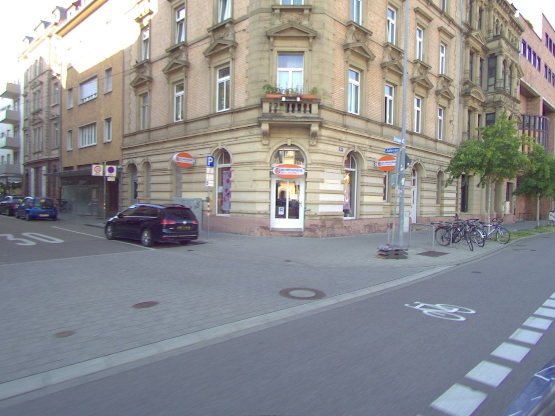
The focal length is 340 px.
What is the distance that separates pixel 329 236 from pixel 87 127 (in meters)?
21.1

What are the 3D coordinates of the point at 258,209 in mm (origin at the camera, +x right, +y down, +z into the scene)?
(-766, 64, 14213)

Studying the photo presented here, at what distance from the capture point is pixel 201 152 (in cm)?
1651

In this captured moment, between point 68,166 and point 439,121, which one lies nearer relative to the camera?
point 439,121

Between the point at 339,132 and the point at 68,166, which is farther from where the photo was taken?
the point at 68,166

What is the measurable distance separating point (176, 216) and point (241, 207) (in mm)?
3838

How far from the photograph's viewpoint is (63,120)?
1101 inches

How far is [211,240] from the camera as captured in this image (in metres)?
12.8

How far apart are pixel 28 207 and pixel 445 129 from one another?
26315 millimetres

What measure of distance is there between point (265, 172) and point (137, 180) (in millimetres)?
10028

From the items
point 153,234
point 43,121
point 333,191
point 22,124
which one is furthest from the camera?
point 22,124

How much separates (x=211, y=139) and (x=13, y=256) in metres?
9.08

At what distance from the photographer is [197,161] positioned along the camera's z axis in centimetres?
1678

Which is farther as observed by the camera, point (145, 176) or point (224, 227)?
point (145, 176)

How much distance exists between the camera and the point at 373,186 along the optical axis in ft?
54.8

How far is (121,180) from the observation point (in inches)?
858

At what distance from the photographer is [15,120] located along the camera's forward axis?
1428 inches

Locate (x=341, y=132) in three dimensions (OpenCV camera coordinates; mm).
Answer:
(2791, -3158, 14983)

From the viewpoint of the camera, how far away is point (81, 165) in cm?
2609

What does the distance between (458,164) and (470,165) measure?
156cm

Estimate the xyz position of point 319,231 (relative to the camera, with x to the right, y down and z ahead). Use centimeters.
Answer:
(172, 92, 1417)

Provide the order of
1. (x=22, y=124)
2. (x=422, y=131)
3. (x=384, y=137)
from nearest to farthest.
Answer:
(x=384, y=137) → (x=422, y=131) → (x=22, y=124)

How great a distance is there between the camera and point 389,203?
713 inches
